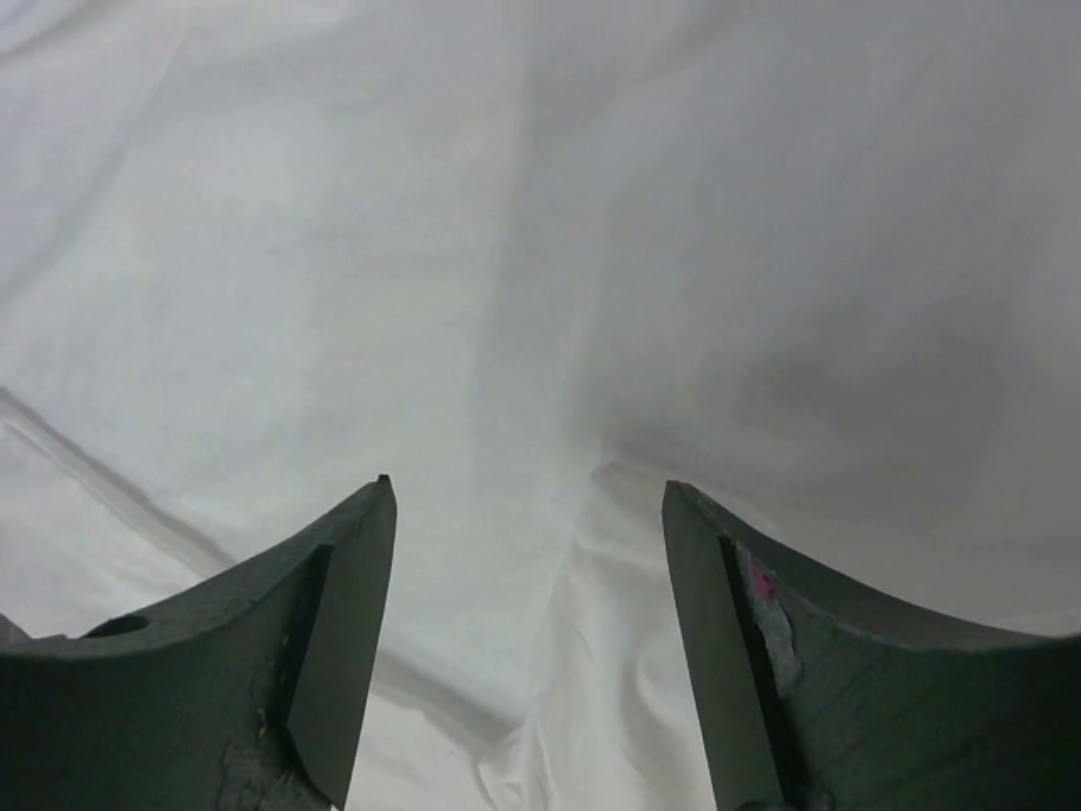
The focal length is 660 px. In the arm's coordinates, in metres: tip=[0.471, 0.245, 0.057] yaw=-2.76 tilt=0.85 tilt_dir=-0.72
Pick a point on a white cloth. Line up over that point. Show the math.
White cloth: at (531, 261)
Where the gripper would land: (592, 465)
Offset right in the image ≈ -0.017 m
Offset up in the image ≈ 0.056 m
Image right, in the arm's axes = (cos(yaw), sin(yaw)) = (cos(-2.76), sin(-2.76)) = (-0.928, -0.372)
Image up, in the arm's axes = (-sin(yaw), cos(yaw)) = (0.372, -0.928)
Move = offset right · image right + offset up · image up = -0.017 · (-0.928, -0.372) + 0.056 · (0.372, -0.928) = (0.037, -0.046) m
New position = tip + move = (0.471, 0.245) + (0.037, -0.046) = (0.508, 0.199) m
Distance to move = √(0.037² + (-0.046)²) = 0.059 m
Lined up already (within 0.02 m)? 0.059 ≥ 0.02, so no
